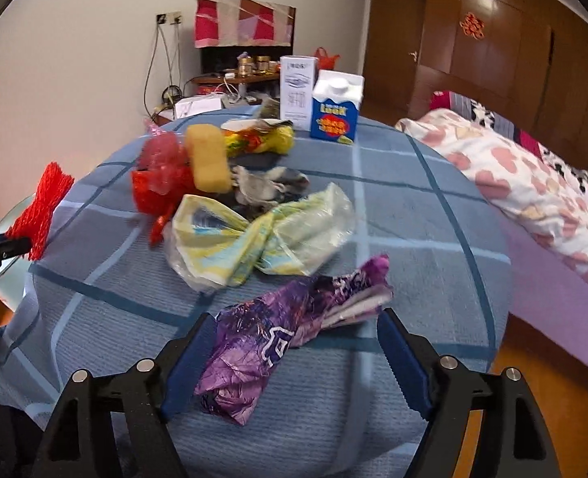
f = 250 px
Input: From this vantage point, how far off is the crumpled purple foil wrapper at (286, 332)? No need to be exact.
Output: about 12 centimetres
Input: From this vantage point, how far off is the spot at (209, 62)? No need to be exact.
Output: about 124 centimetres
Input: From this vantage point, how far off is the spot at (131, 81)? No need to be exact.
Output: about 101 centimetres
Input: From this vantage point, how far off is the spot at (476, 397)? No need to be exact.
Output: about 5 centimetres
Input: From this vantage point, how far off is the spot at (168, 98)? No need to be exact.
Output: about 124 centimetres
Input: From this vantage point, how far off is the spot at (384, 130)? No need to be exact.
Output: about 43 centimetres
